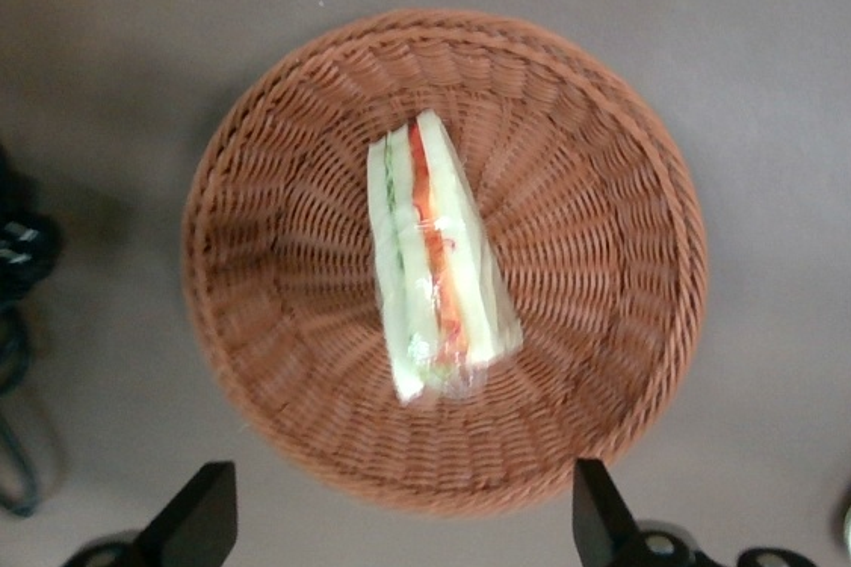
Find the true width of the basket. Give it in inches. Number only. 11.4
How far is the basket @ x=274, y=170 from the sandwich @ x=431, y=260 (inches)? Number only. 5.1
how far away is the basket from the camera in this shot
Give it in inches. Number only. 13.6
